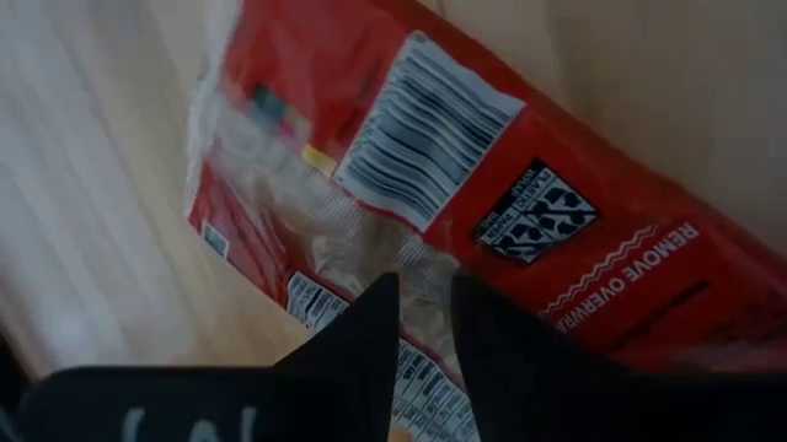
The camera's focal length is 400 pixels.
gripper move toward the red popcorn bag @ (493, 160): Right: 1 centimeter, up: 4 centimeters and back: 2 centimeters.
